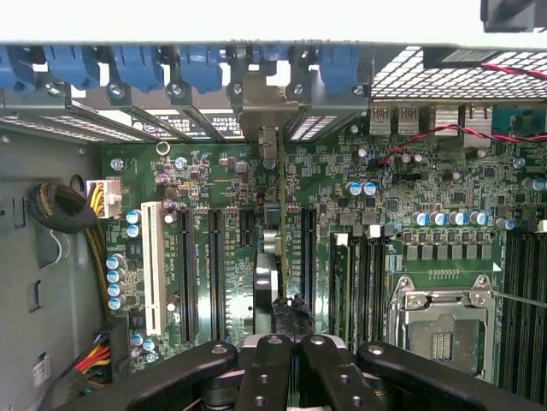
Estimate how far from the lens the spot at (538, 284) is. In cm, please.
23.3 cm

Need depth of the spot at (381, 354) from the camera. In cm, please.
9.8 cm

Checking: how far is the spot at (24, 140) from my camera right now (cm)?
15.9 cm

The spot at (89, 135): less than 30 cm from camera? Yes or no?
Yes

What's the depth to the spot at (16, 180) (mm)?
154 mm

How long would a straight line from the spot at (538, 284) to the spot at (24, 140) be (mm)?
326 mm

